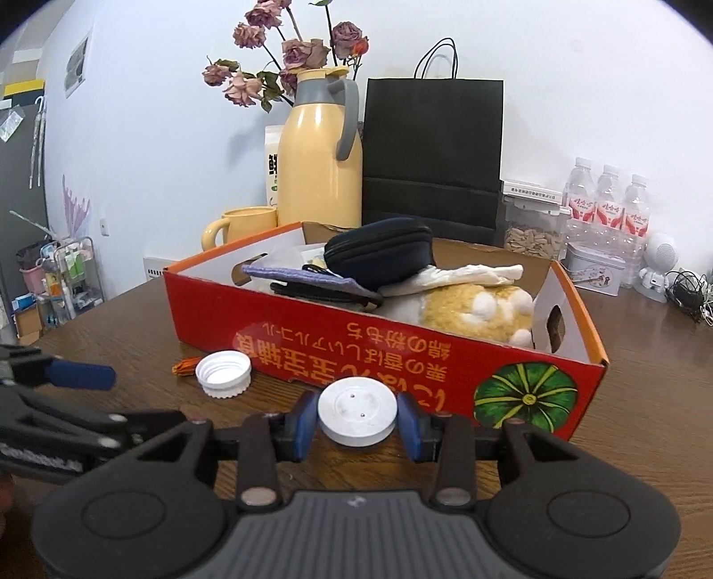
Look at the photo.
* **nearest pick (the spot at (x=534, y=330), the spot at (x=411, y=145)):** the spot at (x=534, y=330)
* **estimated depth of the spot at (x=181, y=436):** 0.077 metres
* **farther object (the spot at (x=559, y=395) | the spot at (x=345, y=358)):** the spot at (x=345, y=358)
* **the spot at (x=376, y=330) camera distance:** 0.180 metres
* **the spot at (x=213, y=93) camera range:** 0.723 metres
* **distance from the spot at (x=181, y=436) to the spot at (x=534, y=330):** 0.327 metres
